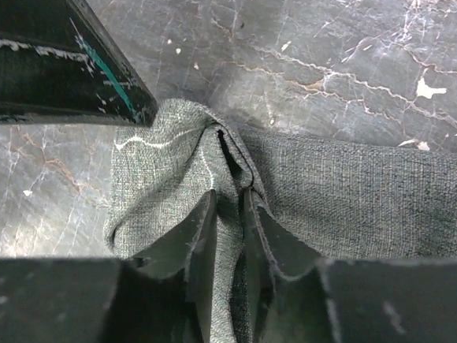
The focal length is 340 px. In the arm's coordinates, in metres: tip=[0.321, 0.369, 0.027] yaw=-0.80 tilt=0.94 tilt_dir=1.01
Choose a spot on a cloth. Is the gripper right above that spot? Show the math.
Cloth: pixel (373, 202)
Where the gripper would land: (230, 197)
Offset right in the image ≈ 0.059 m
Offset up in the image ≈ 0.000 m
Image right, in the arm's axes = (cos(yaw), sin(yaw)) = (cos(-0.80), sin(-0.80)) = (0.697, -0.717)
Image up, in the arm's axes = (-sin(yaw), cos(yaw)) = (0.717, 0.697)
Move = offset right × image right + offset up × image up = 0.059 × (0.697, -0.717) + 0.000 × (0.717, 0.697) = (0.041, -0.042) m
Target = tip + move = (0.321, 0.369) + (0.041, -0.042) = (0.362, 0.327) m
Length of the move = √(0.041² + (-0.042)²) = 0.059 m
Lined up (within 0.02 m)? 0.059 ≥ 0.02, so no
